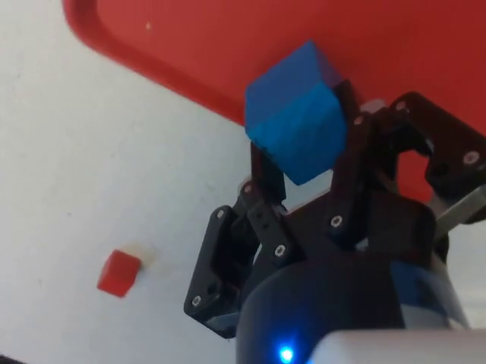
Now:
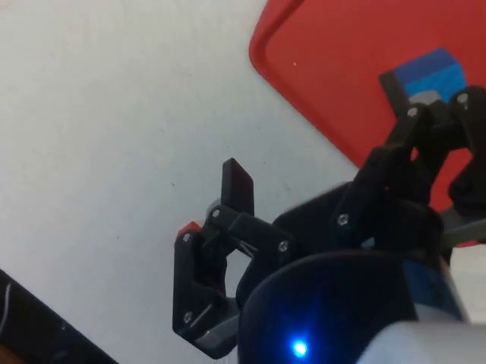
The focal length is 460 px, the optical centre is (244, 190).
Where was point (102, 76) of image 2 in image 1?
out of view
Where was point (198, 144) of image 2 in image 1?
[74, 160]
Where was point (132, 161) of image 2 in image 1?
[6, 196]
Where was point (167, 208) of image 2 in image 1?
[77, 240]
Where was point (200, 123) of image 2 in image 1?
[64, 133]
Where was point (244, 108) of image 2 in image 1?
[110, 102]
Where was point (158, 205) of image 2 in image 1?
[64, 239]
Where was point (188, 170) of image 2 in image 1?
[78, 193]
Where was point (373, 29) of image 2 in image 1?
out of view
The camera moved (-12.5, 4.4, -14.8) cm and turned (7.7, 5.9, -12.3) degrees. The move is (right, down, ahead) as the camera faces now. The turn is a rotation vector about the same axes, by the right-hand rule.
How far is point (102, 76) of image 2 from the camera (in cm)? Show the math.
In image 1: out of view, so can't triangulate
Estimated depth ≈ 48.3 cm
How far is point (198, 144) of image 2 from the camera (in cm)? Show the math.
In image 1: (74, 160)
Lens distortion: small
Corrected for the turn = (74, 160) rotated by (-7.7, -5.9, 12.3) degrees = (23, 179)
Parallax in x = 23 - 198 = -175 px
Pixels from centre = 23 - 244 = -221 px
Depth = (focal length * move right - pixels from centre * move ahead) / parallax = (460 * (-12.5) - (-221) * (-14.8)) / (-175) = (-5750 - 3270.8) / (-175) = -9020.8 / (-175) = 51.5 cm
